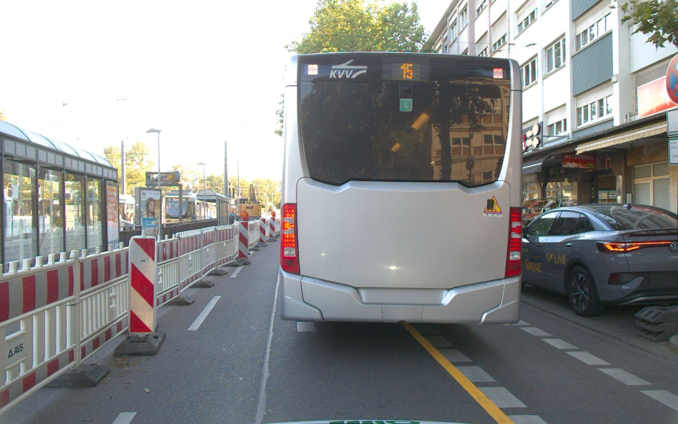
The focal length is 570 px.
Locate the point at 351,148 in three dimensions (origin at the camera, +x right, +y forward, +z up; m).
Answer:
(0.07, 5.70, 0.57)

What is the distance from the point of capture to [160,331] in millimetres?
6566

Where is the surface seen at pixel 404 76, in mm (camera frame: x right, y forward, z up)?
(608, 5784, 1279)

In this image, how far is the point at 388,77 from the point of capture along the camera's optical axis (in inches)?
226

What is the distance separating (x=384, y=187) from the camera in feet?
18.7

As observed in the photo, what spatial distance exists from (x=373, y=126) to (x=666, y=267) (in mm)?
4791

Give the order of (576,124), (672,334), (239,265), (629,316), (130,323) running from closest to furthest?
(130,323) → (672,334) → (629,316) → (239,265) → (576,124)

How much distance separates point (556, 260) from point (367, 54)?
5.35 metres

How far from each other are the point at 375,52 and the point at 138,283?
351 centimetres

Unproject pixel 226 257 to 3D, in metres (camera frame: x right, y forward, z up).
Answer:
(-3.06, 14.77, -1.21)

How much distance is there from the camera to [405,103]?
5732 mm

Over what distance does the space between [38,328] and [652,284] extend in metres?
7.30

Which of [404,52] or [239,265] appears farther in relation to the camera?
[239,265]

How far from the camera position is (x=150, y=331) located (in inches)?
251

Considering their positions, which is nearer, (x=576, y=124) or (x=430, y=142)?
(x=430, y=142)

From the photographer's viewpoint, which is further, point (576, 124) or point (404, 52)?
point (576, 124)

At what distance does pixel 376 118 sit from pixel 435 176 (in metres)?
0.81

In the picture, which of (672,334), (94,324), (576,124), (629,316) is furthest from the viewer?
(576,124)

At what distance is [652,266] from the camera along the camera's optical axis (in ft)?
25.3

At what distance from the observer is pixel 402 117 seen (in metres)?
5.72

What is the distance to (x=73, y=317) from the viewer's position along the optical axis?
16.2 feet

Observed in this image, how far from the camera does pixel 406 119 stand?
5.72 m

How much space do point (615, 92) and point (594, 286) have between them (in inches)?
513
